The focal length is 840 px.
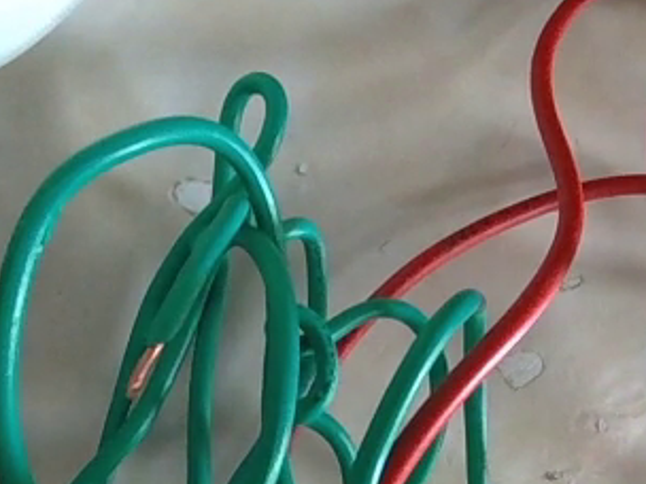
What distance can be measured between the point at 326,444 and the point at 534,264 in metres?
0.043

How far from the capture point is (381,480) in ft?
0.292

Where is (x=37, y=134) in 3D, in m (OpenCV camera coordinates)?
(-0.041, -0.015, 0.120)

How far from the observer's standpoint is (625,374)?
13.2cm

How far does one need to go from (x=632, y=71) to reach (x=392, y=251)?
53 mm

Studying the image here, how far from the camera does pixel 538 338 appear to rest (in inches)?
5.12

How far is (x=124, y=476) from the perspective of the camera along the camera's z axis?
115 mm

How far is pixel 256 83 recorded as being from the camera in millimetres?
122

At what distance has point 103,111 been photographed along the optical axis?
0.122m

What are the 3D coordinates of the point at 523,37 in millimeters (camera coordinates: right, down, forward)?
(33, -33, 137)

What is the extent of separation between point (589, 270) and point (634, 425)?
0.026 meters

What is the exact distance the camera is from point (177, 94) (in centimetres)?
12.5

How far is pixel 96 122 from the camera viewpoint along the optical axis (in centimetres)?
12.2

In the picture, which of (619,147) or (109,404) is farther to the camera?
(619,147)

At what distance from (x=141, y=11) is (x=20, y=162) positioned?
0.029 metres

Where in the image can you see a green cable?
(151, 378)
